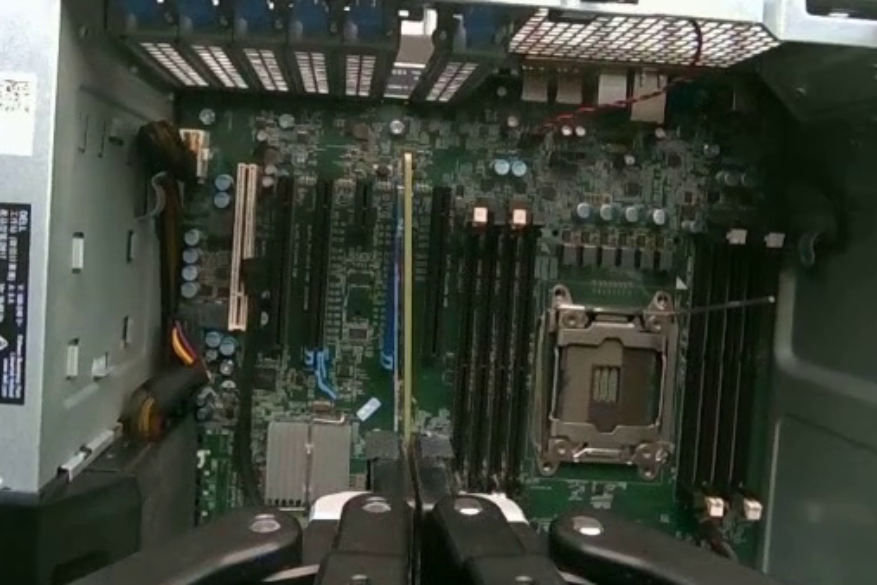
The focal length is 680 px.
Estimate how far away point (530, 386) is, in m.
0.363
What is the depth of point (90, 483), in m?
0.236
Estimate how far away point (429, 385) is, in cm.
36.3
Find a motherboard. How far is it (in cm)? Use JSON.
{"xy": [526, 282], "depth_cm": 36.1}
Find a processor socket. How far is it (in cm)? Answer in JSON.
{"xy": [608, 360], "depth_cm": 36.2}
